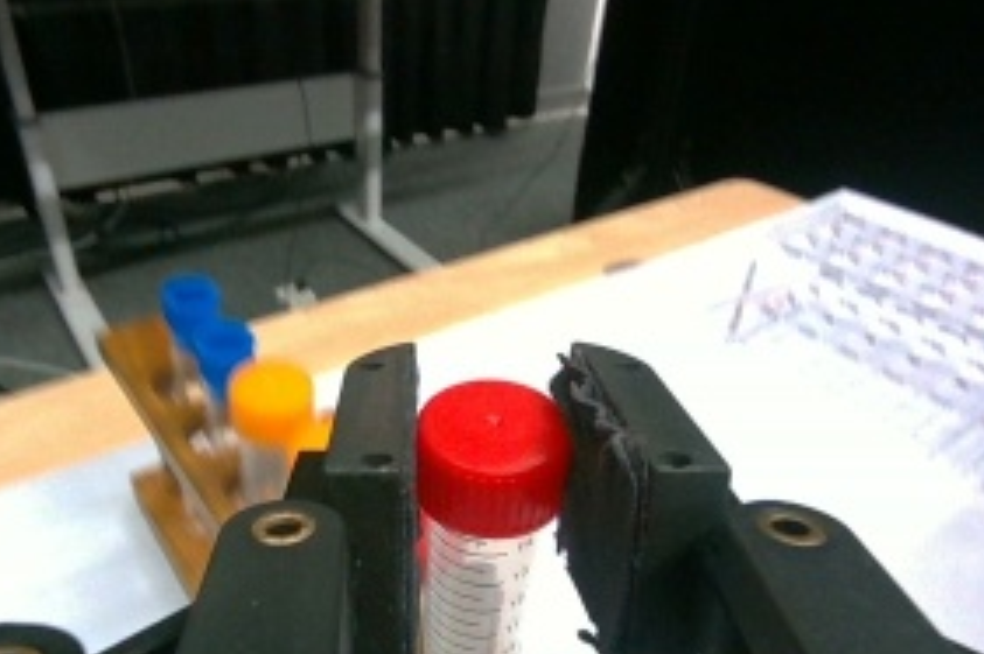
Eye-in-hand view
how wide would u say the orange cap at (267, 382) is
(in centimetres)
About 2.0 centimetres

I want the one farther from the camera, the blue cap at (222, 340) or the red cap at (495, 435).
The blue cap

